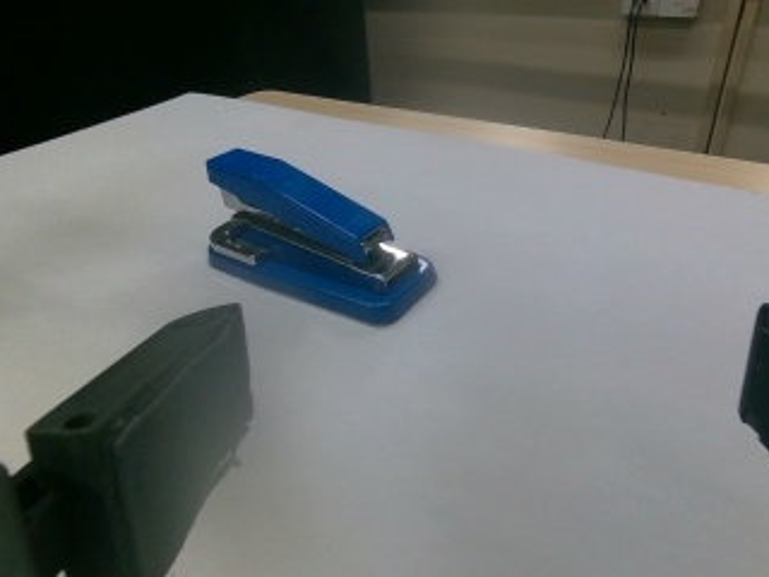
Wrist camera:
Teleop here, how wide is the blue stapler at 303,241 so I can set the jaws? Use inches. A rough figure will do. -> Close to 2 in.
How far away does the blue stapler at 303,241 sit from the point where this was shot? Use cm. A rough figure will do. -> I'd say 27 cm.
